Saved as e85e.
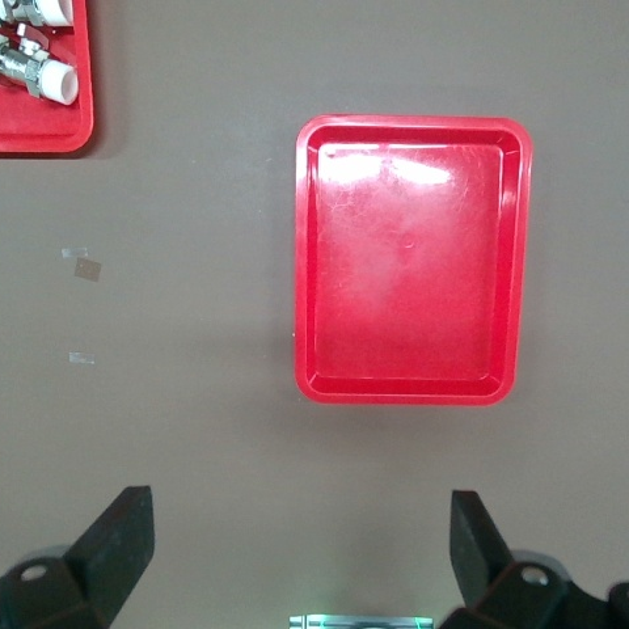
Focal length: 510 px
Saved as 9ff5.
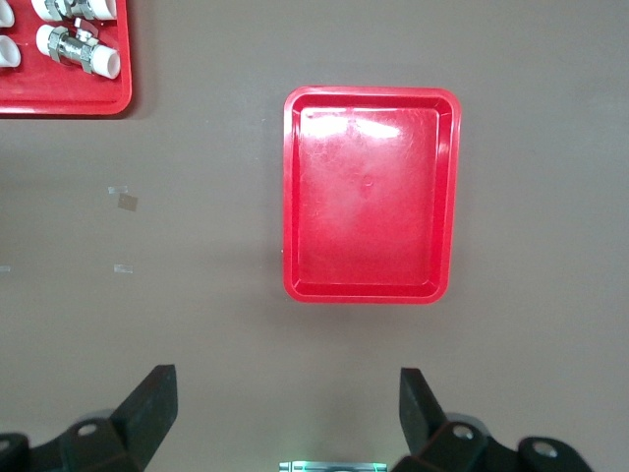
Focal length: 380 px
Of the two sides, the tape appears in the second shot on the left.
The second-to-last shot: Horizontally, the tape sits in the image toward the left.
